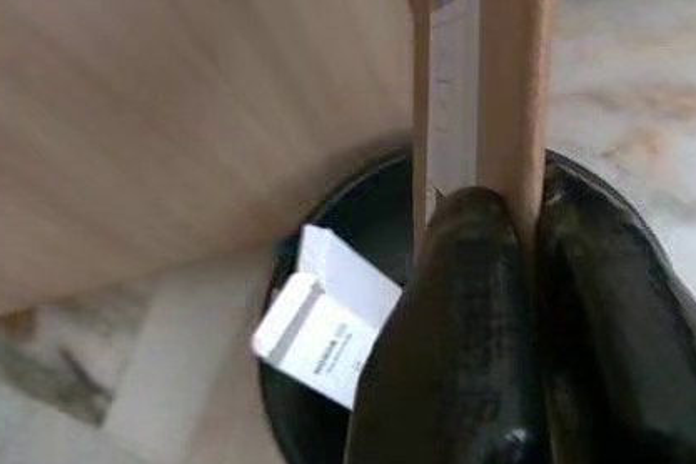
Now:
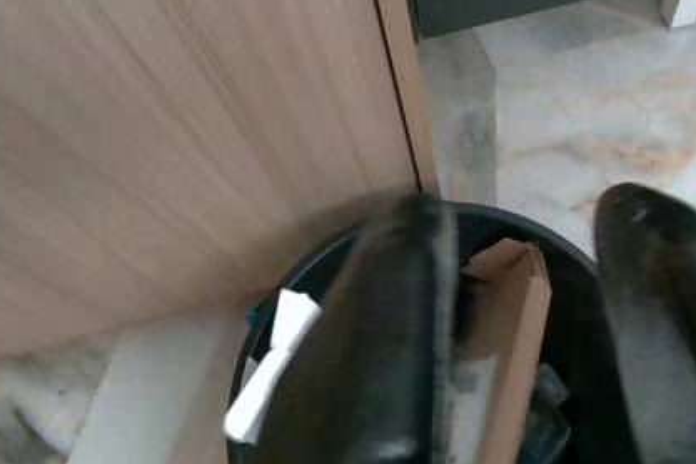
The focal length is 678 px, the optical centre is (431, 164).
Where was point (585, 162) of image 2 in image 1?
[614, 109]
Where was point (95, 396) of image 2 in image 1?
[138, 337]
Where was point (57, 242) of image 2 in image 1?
[92, 178]
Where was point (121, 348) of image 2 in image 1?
[160, 291]
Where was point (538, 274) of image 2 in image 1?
hidden
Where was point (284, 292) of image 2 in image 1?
[308, 228]
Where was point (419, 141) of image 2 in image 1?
hidden
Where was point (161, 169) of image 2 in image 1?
[185, 100]
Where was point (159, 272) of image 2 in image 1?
[191, 213]
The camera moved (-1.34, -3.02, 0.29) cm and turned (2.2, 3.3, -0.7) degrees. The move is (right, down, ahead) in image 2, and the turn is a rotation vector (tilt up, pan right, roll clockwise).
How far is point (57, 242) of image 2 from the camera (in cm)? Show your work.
Match in image 1: (92, 178)
Lens distortion: small
With the camera's turn undone = (92, 178) rotated by (-2.2, -3.3, 0.7) degrees = (41, 200)
Shift in y = 200 − 242 = -42 px
Pixels from centre = 200 − 164 = 36 px
Depth = (focal length × move down − pixels from centre × move ahead) / shift = (678 × (-3.02) − 36 × 0.29) / (-42) = (-2047.56 − 10.44) / (-42) = -2058 / (-42) = 49.0 cm
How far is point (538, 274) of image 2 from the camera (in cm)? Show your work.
Match in image 1: hidden, so can't triangulate
Depth ≈ 49.5 cm
